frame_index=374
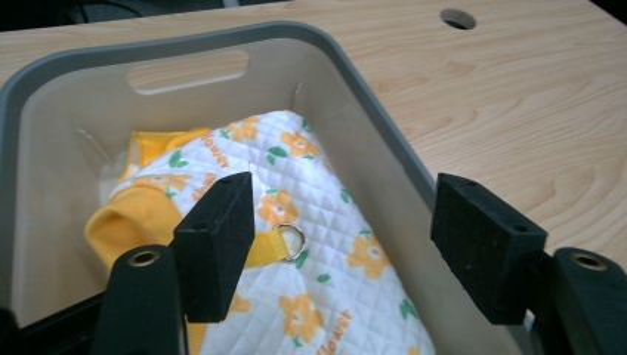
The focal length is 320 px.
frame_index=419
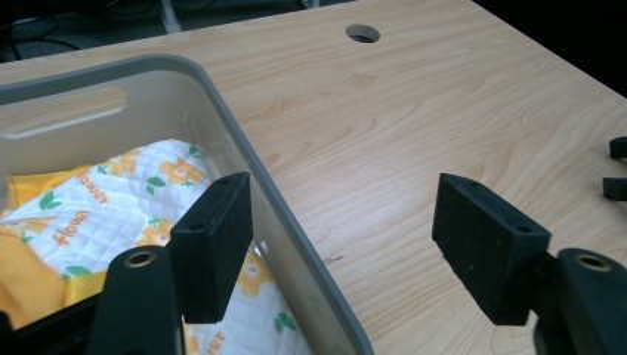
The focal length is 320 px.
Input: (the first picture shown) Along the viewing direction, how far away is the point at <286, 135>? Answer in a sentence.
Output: The distance between the lens and the point at <286, 135> is 22.7 cm.
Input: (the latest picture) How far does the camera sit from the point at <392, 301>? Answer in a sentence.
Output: The point at <392, 301> lies at roughly 23.6 cm from the camera.
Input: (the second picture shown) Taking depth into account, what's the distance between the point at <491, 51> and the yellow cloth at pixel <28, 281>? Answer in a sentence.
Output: The distance from the point at <491, 51> to the yellow cloth at pixel <28, 281> is 55.4 cm.
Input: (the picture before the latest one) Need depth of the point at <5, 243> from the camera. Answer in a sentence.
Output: The photo places the point at <5, 243> at a depth of 13.3 cm.
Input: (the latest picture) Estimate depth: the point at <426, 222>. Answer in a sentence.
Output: The point at <426, 222> appears at a camera distance of 27.8 cm.
